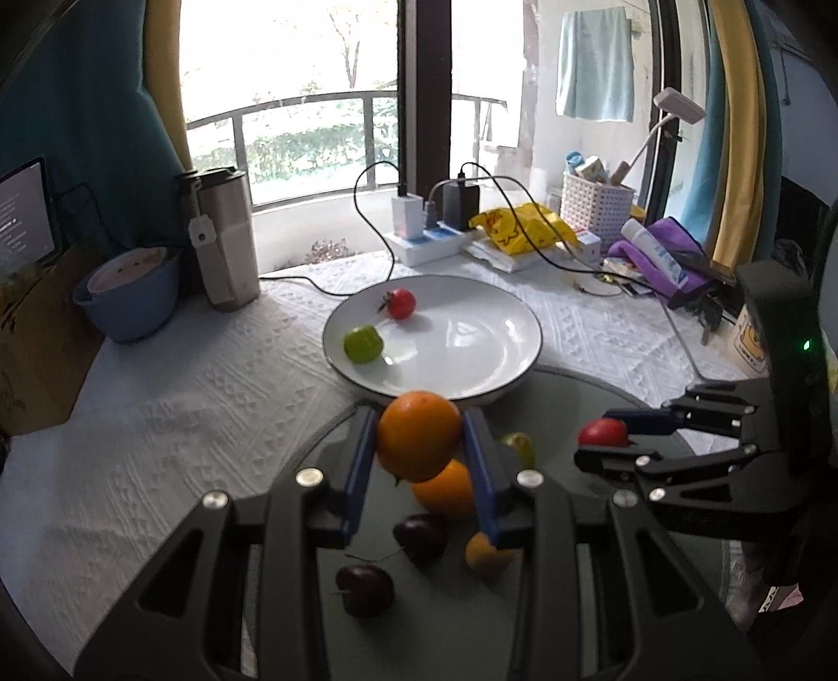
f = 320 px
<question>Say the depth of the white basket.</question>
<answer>401 mm.</answer>
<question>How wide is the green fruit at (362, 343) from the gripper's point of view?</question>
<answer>30 mm.</answer>
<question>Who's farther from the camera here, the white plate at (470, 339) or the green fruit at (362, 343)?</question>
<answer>The white plate.</answer>
